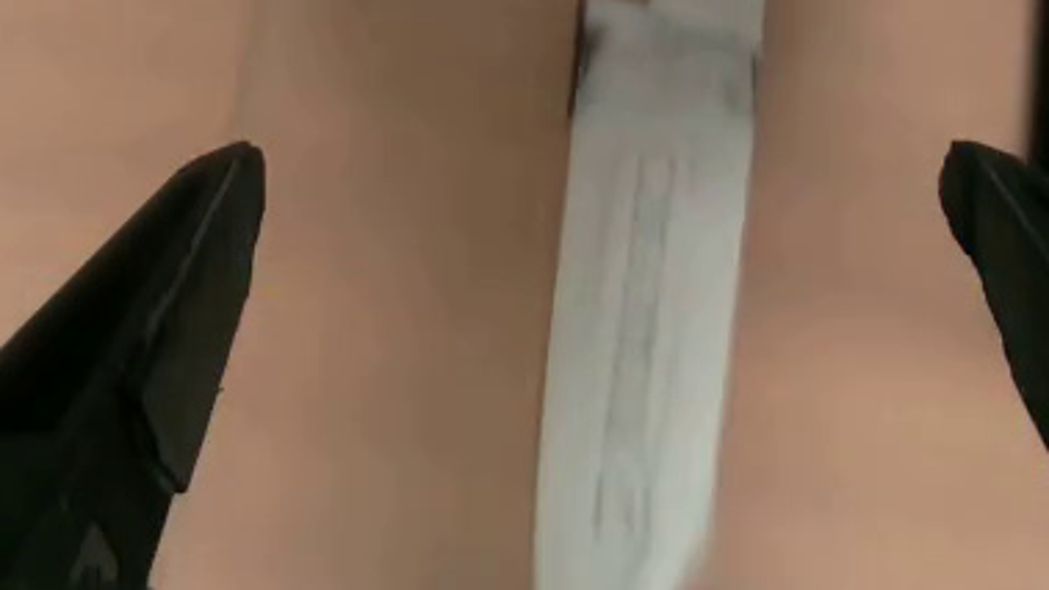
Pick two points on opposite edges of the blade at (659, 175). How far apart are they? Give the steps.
Real span ≈ 4.3 cm
Endpoints: (570, 165), (748, 186)
Apparent span = √((748 − 570)² + (186 − 165)²) = 179 px
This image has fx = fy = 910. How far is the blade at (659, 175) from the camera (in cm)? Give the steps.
Distance = focal length × real span / apparent span = 910 × 4.3 / 179 = 21.9 cm
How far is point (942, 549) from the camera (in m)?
0.208
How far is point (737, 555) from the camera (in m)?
0.207
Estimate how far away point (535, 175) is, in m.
0.221
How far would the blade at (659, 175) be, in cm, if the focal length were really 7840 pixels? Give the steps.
Distance = focal length × real span / apparent span = 7840 × 4.3 / 179 = 188.3 cm
